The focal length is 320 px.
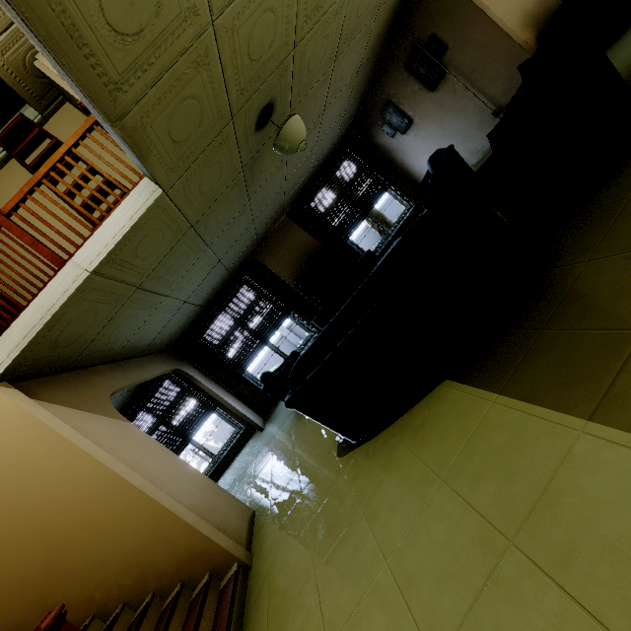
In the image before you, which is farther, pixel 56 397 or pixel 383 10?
pixel 383 10

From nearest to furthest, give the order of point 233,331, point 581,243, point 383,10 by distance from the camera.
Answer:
point 581,243
point 383,10
point 233,331

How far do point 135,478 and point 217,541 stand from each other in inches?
37.3

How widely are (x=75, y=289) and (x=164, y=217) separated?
1.08 meters

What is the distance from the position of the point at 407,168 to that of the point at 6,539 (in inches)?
374

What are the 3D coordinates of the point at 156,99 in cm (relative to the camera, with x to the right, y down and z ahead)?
(-110, -150, 218)

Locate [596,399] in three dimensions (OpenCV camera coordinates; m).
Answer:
(1.12, 0.34, 1.26)

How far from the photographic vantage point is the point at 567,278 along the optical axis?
1.88 m

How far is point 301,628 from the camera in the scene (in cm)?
182

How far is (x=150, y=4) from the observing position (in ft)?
5.65

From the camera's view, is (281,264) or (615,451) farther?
(281,264)

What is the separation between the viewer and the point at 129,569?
2773mm

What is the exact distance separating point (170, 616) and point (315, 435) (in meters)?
1.99

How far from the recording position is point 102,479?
9.11ft

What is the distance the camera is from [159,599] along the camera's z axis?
9.12ft

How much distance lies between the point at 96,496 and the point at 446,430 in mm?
2982

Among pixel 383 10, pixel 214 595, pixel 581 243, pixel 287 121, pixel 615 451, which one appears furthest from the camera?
pixel 383 10

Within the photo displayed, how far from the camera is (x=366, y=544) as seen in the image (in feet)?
5.99

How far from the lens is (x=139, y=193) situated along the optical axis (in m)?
2.93

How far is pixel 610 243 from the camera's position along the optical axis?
69.8 inches

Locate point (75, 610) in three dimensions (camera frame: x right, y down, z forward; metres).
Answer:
(-2.06, 2.53, 2.71)

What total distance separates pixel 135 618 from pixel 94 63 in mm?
3996

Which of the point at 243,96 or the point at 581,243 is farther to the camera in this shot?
the point at 243,96
